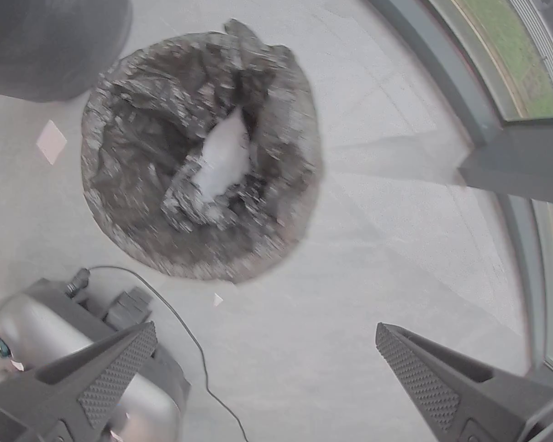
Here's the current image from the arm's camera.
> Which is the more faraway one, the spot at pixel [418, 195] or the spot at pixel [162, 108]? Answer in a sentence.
Checking the spot at pixel [418, 195] against the spot at pixel [162, 108], the farther from the camera turns out to be the spot at pixel [418, 195].
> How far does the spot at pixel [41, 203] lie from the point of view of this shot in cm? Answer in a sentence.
The distance from the camera to the spot at pixel [41, 203] comes out to 38.0 cm.
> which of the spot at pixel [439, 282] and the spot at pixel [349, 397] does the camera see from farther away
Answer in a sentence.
Of the spot at pixel [439, 282] and the spot at pixel [349, 397], the camera is farther from the spot at pixel [349, 397].
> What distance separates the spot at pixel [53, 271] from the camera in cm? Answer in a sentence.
The depth at the spot at pixel [53, 271] is 42.1 cm.
